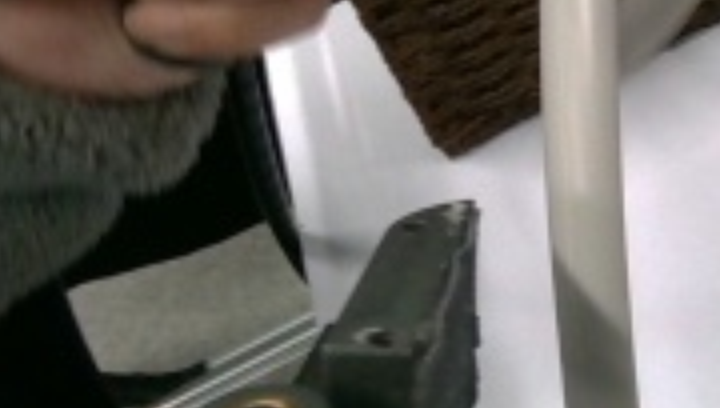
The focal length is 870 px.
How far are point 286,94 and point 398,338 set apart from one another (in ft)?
1.456

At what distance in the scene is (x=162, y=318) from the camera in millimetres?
1634

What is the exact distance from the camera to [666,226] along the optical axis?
297mm

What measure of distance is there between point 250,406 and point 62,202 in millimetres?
199

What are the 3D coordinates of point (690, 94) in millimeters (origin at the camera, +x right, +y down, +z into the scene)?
(136, -46, 342)

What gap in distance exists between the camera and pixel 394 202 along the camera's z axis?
1.278 feet

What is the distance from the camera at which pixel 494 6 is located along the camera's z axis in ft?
1.155

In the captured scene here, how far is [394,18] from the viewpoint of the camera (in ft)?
1.149

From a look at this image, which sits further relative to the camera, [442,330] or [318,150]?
[318,150]

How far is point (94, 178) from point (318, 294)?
141 millimetres

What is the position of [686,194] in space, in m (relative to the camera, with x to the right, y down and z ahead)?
(0.119, -0.004, 0.303)

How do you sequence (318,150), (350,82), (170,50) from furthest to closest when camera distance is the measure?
(350,82)
(318,150)
(170,50)

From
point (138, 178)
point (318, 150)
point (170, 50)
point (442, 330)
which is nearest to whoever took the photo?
point (442, 330)

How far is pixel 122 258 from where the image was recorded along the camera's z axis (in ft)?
5.107

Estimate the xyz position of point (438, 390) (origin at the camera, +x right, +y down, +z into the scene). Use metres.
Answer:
(0.007, 0.016, 0.076)

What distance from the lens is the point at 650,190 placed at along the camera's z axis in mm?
314

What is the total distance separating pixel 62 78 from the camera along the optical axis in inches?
8.82

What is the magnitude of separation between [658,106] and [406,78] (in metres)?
0.106

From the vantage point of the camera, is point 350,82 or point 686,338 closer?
point 686,338

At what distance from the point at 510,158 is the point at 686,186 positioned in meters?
0.087

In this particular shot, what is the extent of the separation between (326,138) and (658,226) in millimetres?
202

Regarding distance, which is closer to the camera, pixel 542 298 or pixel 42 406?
pixel 542 298

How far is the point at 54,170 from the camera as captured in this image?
9.38 inches
